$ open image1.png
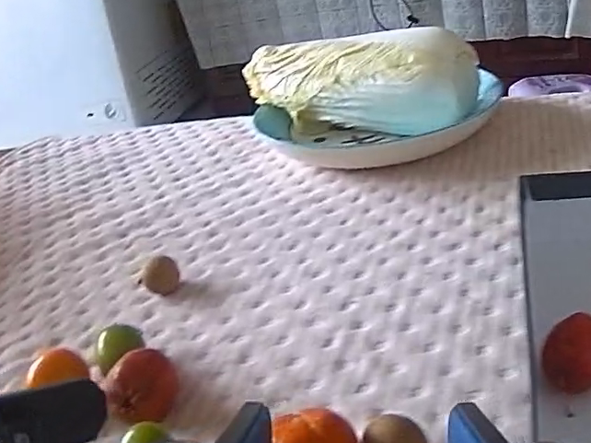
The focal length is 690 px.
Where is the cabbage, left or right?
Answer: right
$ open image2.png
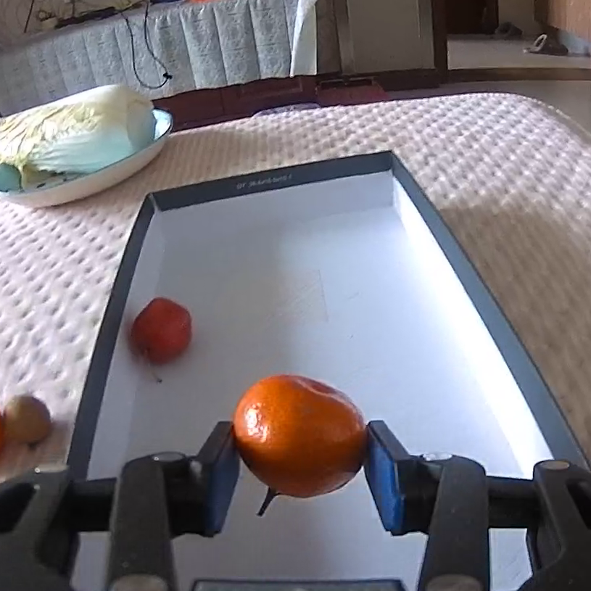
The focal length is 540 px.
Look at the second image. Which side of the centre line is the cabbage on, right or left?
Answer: left
